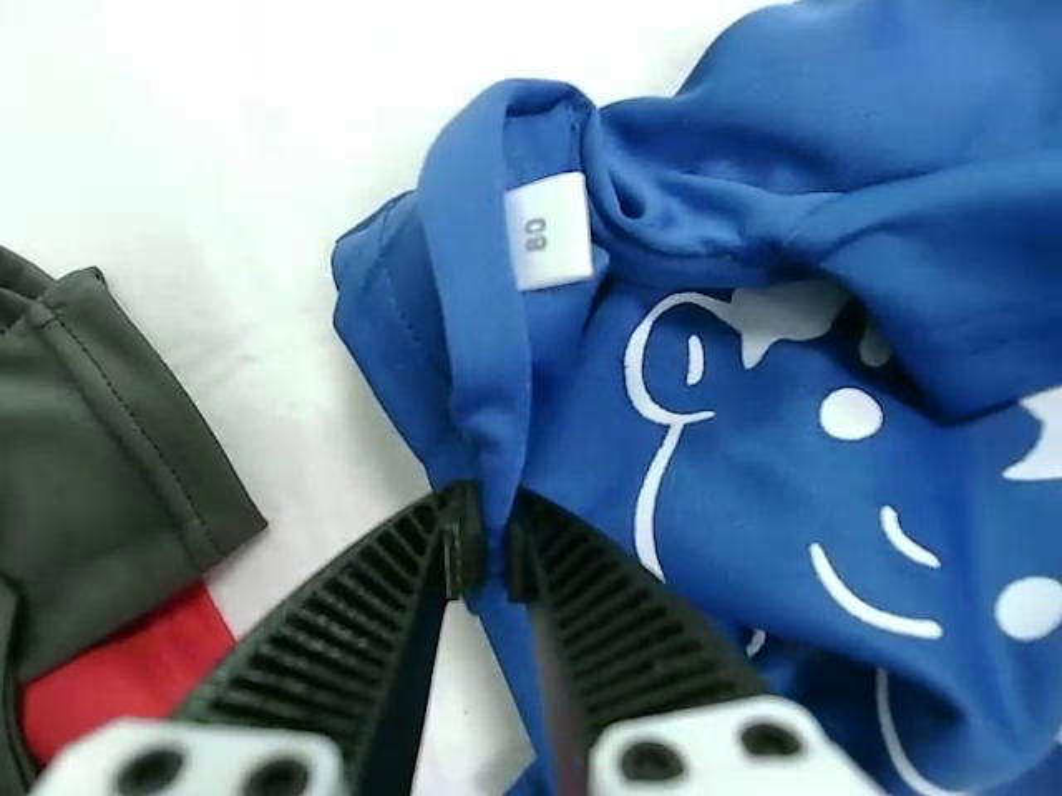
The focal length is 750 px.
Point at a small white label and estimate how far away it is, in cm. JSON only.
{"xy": [548, 216], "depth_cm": 14.1}
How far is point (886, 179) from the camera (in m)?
0.135
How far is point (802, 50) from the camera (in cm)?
13.6
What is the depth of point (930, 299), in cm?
13.4
